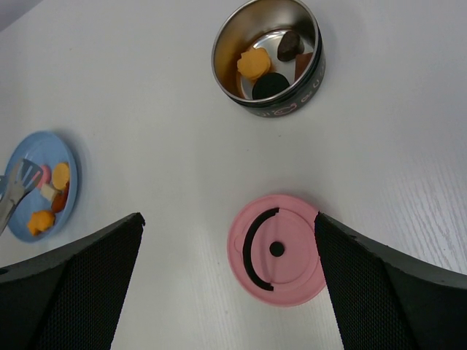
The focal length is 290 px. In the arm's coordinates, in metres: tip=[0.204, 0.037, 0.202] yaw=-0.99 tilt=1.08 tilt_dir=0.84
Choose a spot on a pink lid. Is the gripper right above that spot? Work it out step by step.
Pink lid: at (276, 249)
Spot straight below the gripper: (299, 219)
Offset right in the picture ≈ -0.027 m
Offset up in the picture ≈ -0.034 m
Picture right, in the arm's axes = (cos(yaw), sin(yaw)) = (cos(-0.99), sin(-0.99)) = (0.549, -0.836)
Picture up, in the arm's axes = (-sin(yaw), cos(yaw)) = (0.836, 0.549)
Move = offset right * picture right + offset up * picture up = -0.027 * (0.549, -0.836) + (-0.034) * (0.836, 0.549) = (-0.043, 0.004) m
Goal = tip + move = (0.204, 0.037) + (-0.043, 0.004) = (0.161, 0.041) m
Length of the move = sqrt((-0.043)^2 + 0.004^2) = 0.043 m
Lined up (within 0.02 m)? 0.043 >= 0.02, so no
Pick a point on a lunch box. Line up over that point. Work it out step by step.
Lunch box: at (267, 58)
Spot straight below the gripper: (299, 219)
Offset right in the picture ≈ -0.030 m
Offset up in the picture ≈ 0.188 m
Picture right, in the arm's axes = (cos(yaw), sin(yaw)) = (cos(-0.99), sin(-0.99)) = (0.549, -0.836)
Picture up, in the arm's axes = (-sin(yaw), cos(yaw)) = (0.836, 0.549)
Move = offset right * picture right + offset up * picture up = -0.030 * (0.549, -0.836) + 0.188 * (0.836, 0.549) = (0.141, 0.128) m
Goal = tip + move = (0.204, 0.037) + (0.141, 0.128) = (0.345, 0.165) m
Length of the move = sqrt(0.141^2 + 0.128^2) = 0.190 m
Lined up before moving (within 0.02 m)? 0.190 >= 0.02, so no
